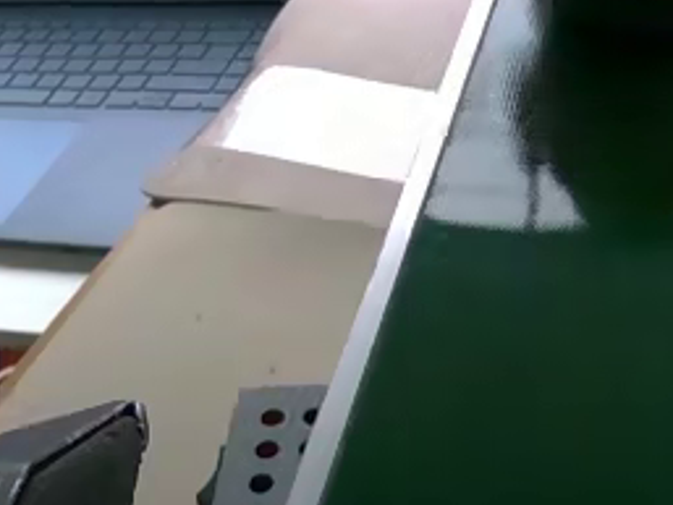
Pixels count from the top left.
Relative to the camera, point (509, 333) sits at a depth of 6 inches.
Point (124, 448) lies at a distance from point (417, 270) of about 3 inches.
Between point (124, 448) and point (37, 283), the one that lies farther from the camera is point (37, 283).
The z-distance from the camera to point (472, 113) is 8 inches.
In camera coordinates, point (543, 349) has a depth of 6 inches.
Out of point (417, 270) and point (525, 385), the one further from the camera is point (417, 270).
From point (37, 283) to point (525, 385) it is 15 inches.
